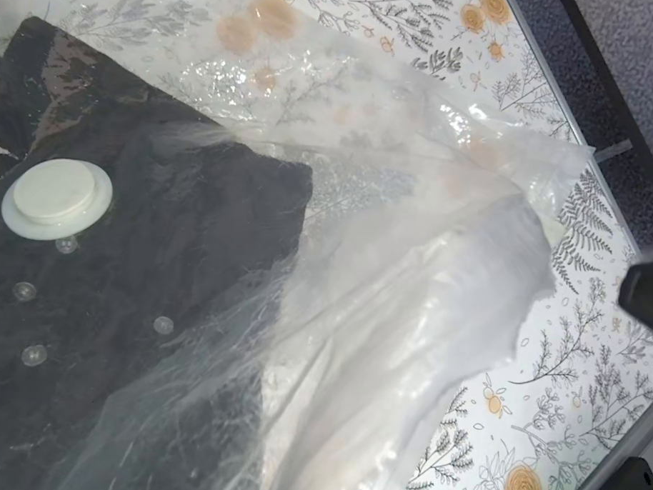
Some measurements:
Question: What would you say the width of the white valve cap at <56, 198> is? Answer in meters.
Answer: 0.059 m

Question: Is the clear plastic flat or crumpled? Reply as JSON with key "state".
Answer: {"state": "crumpled"}

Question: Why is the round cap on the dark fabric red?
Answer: The round cap isn't red; it is white.

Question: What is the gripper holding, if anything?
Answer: Nothing visible

